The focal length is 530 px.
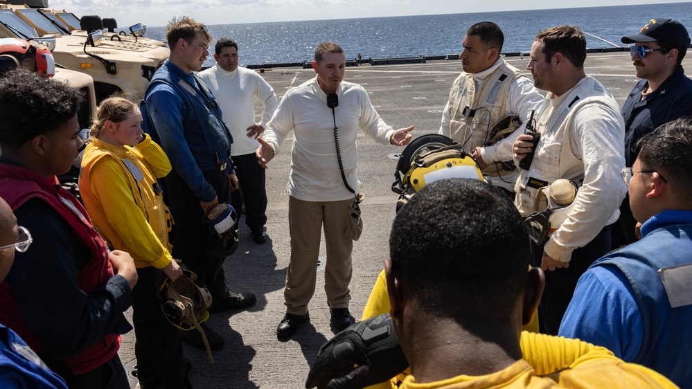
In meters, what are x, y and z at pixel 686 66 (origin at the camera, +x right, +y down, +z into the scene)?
(11.70, -4.40, 18.34)

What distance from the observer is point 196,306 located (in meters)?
3.56

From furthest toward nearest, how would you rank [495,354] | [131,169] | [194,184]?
[194,184] > [131,169] > [495,354]

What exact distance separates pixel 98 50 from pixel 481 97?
7.07m

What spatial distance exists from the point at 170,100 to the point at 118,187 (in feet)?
3.83

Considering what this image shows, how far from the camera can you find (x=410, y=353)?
3.88 ft

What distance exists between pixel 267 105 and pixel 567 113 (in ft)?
12.7

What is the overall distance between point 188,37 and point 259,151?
110 centimetres

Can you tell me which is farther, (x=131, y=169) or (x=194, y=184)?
(x=194, y=184)

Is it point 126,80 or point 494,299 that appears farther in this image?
point 126,80

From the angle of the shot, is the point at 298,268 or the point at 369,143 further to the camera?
the point at 369,143

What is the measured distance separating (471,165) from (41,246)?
1.95 meters

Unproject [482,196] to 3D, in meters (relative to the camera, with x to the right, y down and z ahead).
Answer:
(0.32, 0.01, 1.24)

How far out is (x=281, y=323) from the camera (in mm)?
4344

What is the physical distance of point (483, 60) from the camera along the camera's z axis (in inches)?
162

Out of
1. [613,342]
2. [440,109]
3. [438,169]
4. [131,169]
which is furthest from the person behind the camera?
[440,109]

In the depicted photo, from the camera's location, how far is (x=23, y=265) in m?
2.04

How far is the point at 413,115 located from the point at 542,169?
9.82 metres

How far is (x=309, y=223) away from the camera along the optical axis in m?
4.34

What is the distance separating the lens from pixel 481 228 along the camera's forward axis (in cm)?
118

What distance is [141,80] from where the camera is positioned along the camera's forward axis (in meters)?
8.72

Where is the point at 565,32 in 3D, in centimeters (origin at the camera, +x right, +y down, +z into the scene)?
(132, -97, 321)

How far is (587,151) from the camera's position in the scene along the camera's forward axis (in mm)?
2877
